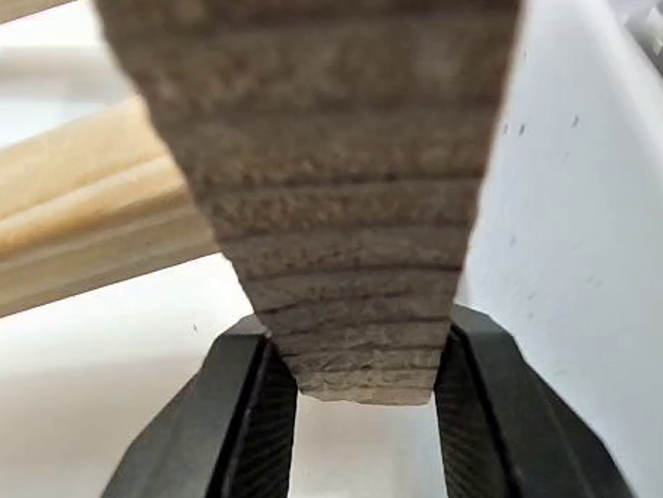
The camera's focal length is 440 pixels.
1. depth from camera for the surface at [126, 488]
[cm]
5.5
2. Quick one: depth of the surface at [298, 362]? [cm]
7.9
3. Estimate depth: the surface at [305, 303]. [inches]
2.5
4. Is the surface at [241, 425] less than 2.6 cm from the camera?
No
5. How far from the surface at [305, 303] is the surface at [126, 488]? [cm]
3.3
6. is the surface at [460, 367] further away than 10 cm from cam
No
